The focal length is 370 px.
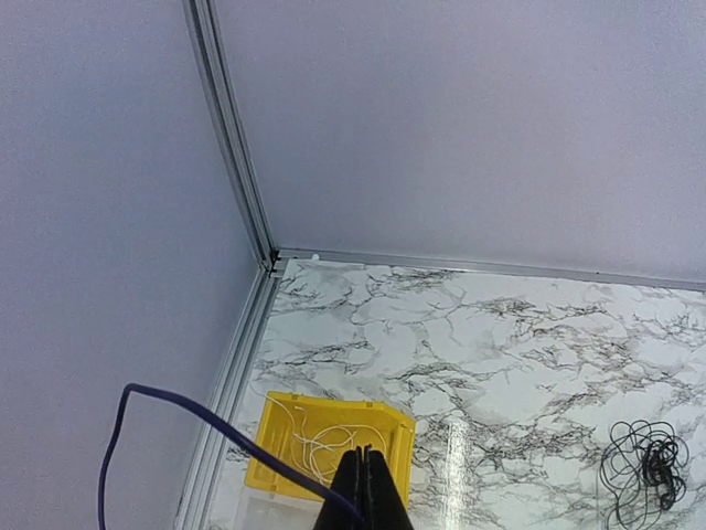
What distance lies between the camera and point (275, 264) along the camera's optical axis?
0.693 meters

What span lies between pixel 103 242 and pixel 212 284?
0.766 feet

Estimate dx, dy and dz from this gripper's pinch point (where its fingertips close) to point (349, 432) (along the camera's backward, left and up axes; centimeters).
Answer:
(-35.7, 1.5, -15.2)

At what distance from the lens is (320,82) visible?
451mm

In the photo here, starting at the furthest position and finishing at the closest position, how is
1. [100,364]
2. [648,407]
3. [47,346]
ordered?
[648,407] → [100,364] → [47,346]

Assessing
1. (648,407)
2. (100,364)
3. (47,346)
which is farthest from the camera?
(648,407)

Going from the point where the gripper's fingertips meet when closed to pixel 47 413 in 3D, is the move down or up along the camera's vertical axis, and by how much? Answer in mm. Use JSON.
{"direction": "down", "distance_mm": 71}

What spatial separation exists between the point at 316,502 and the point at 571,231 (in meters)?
0.557

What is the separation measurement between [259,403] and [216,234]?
25.9 centimetres

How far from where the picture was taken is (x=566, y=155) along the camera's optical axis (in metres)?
0.463

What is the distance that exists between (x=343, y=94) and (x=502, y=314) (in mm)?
410

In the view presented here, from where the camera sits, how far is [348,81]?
1.457 ft

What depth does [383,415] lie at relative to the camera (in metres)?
0.412

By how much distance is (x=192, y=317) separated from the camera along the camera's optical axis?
1.594 feet

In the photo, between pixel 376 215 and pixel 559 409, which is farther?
pixel 376 215

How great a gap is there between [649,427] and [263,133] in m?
0.738

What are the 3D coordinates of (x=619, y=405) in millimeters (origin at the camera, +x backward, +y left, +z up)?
(-441, -390, -200)

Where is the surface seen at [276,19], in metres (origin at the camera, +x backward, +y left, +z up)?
(-0.388, 0.105, 0.319)

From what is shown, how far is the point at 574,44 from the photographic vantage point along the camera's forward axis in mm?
346

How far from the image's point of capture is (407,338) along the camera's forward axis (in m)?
0.551

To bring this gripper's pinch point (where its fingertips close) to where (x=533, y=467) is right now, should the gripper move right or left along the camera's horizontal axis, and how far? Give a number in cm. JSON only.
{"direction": "right", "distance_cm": 22.6}

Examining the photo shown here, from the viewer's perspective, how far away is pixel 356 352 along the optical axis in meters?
0.540

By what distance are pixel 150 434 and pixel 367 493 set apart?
43.5cm

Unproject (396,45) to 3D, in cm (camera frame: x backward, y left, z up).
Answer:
(-39.9, -4.5, 27.8)

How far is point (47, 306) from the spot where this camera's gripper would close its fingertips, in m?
0.308

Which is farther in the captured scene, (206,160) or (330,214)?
(330,214)

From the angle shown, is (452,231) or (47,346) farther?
(452,231)
